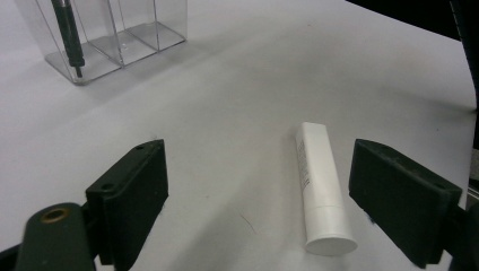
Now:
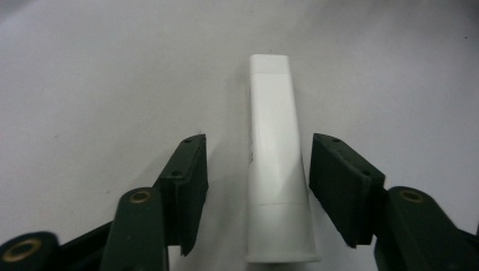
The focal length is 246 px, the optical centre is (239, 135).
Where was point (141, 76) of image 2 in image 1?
[226, 128]
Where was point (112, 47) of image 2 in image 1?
[207, 108]
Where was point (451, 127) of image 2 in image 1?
hidden
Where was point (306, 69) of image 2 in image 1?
[334, 136]
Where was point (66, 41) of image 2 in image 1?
[177, 101]
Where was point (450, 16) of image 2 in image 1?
[427, 114]
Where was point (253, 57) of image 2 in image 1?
[304, 123]
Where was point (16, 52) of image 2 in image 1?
[147, 105]
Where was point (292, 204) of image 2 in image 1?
[336, 208]
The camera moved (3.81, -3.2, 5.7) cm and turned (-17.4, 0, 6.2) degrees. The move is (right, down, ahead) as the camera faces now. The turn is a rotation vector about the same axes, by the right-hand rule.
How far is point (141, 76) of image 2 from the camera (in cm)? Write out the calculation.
In image 1: (226, 128)
Lens distortion: small
Corrected for the turn = (226, 128) rotated by (17.4, 0, -6.2) degrees = (220, 52)
Parallax in x = 220 - 141 = 79 px
Pixels from centre = 220 - 239 = -19 px
Depth = (focal length * move right - pixels from centre * move ahead) / parallax = (246 * 3.81 - (-19) * 5.7) / 79 = (937.26 - (-108.3)) / 79 = 1045.56 / 79 = 13.2 cm
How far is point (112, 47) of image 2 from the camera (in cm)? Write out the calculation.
In image 1: (207, 108)
Lens distortion: small
Corrected for the turn = (207, 108) rotated by (17.4, 0, -6.2) degrees = (197, 31)
Parallax in x = 197 - 112 = 85 px
Pixels from centre = 197 - 239 = -42 px
Depth = (focal length * move right - pixels from centre * move ahead) / parallax = (246 * 3.81 - (-42) * 5.7) / 85 = (937.26 - (-239.4)) / 85 = 1176.66 / 85 = 13.8 cm
